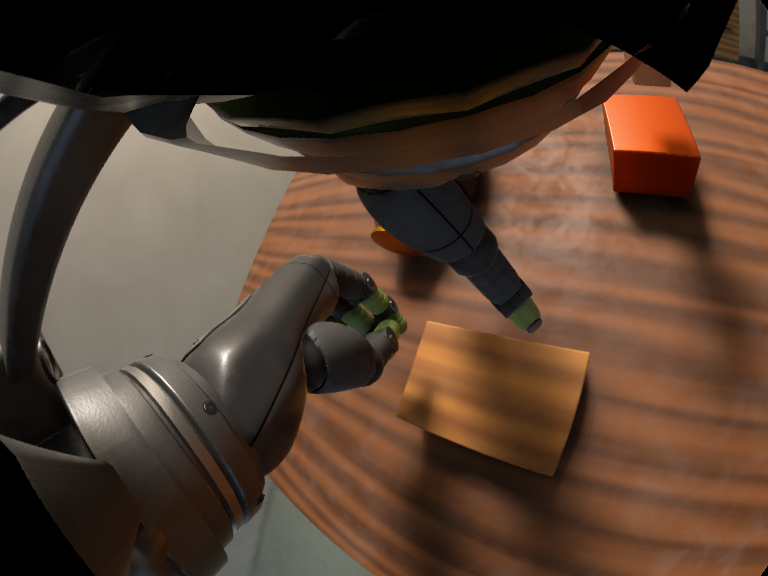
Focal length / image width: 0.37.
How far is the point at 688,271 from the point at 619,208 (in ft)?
0.31

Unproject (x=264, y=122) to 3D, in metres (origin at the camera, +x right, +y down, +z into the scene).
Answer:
(-0.011, -0.015, 0.021)

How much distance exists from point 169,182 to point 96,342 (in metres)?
0.78

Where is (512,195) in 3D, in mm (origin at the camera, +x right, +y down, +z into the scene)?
(147, -106, 293)

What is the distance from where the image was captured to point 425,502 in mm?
225

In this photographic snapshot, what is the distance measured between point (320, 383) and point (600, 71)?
53.0 cm

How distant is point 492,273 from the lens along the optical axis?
0.11 metres

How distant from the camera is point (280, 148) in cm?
134.4

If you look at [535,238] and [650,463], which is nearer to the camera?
[650,463]

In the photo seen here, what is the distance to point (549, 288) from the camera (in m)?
0.24

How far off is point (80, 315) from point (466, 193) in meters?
1.43

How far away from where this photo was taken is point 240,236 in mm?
1264

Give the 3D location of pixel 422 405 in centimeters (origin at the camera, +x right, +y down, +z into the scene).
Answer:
(3.2, 9.6, 22.0)

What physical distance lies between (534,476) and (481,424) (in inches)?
3.17

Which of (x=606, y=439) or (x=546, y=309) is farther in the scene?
(x=546, y=309)

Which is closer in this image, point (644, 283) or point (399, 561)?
point (644, 283)

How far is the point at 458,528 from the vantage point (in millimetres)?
195

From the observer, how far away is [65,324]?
0.64 meters

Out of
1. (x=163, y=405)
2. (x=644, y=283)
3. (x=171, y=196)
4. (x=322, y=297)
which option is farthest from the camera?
(x=171, y=196)

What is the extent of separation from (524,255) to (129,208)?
137.4 cm

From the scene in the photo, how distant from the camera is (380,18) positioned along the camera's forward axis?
0.03 m

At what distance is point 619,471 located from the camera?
0.453 ft

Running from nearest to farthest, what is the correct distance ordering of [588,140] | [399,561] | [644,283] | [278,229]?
1. [644,283]
2. [399,561]
3. [588,140]
4. [278,229]
